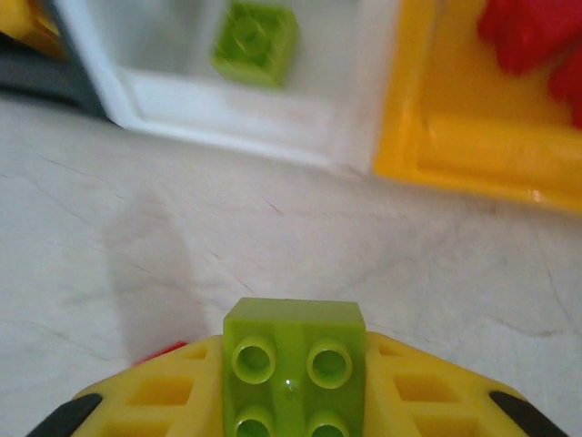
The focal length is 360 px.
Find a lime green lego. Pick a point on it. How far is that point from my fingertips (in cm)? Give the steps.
Where the fingertips would meet: at (292, 354), depth ~ 9.3 cm
Lime green lego: at (296, 361), depth ~ 7.8 cm
Ahead = object depth - fingertip depth = 7.8 - 9.3 = -1.5 cm
Right of the fingertips ~ 0.1 cm
Down from the fingertips ~ -0.4 cm
Total distance = sqrt(ahead**2 + right**2 + down**2) = sqrt((-1.5)**2 + 0.1**2 + (-0.4)**2) = 1.6 cm
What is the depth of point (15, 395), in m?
0.21
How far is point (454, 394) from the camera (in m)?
0.06
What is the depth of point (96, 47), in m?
0.14
